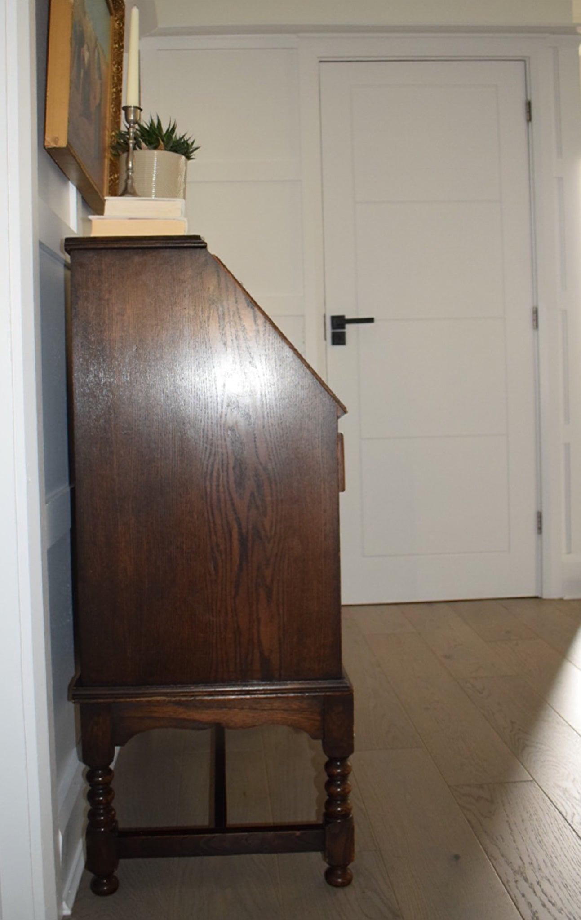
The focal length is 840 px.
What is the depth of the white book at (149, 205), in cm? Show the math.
Edges: (104, 206), (184, 209)
True size ≈ 13.1 cm
Size in the image = √((184 - 104)² + (209 - 206)²) = 80 px
Depth = focal length × true size / size in the image = 840 × 13.1 / 80 = 137.6 cm
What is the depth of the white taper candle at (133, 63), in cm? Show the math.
Edges: (132, 8), (132, 107)
True size ≈ 17.8 cm
Size in the image = 107 - 8 = 99 px
Depth = focal length × true size / size in the image = 840 × 17.8 / 99 = 151.0 cm
